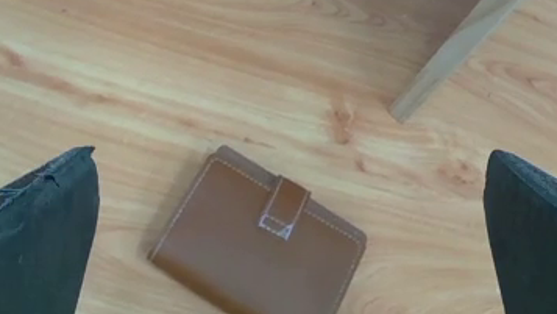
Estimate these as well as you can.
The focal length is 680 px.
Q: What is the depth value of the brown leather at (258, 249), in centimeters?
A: About 36.8cm
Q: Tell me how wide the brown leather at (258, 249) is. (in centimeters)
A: About 10.1cm
